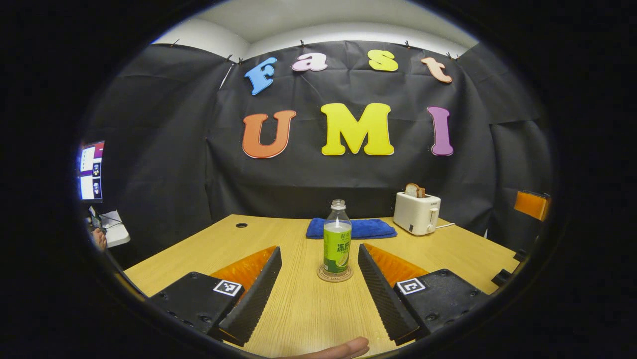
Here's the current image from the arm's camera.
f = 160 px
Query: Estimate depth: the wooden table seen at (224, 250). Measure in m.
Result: around 0.374 metres
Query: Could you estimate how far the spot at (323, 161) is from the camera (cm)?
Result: around 69.2 centimetres
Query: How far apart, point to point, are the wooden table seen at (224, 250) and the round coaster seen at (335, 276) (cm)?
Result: around 32.5 centimetres
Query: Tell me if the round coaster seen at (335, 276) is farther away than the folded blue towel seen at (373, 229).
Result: no
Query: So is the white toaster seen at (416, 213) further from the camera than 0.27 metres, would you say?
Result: yes
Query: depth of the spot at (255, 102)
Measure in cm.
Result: around 76.8 centimetres
